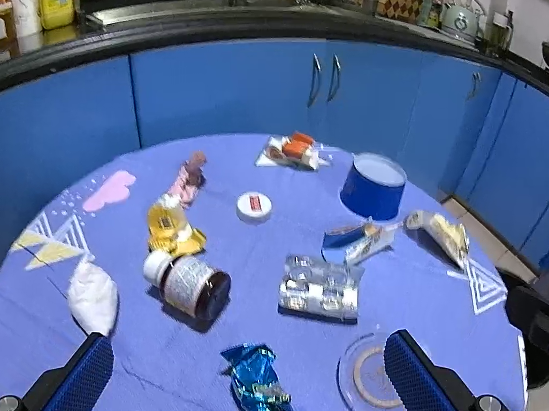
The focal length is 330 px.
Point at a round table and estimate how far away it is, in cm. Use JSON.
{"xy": [45, 331], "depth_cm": 24.6}
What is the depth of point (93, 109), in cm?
42.6
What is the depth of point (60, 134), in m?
0.42
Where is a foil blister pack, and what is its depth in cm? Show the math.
Pixel: (318, 290)
Endpoints: (281, 281), (358, 295)
Span in pixels = √((358 − 281)² + (295 − 281)²) = 78 px
Actual span ≈ 7.5 cm
Depth = focal length × actual span / span in pixels = 330 × 7.5 / 78 = 31.7 cm
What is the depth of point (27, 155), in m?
0.41
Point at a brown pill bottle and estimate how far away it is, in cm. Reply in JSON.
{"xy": [190, 286], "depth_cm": 24.6}
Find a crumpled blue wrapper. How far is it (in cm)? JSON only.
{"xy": [267, 394], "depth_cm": 20.3}
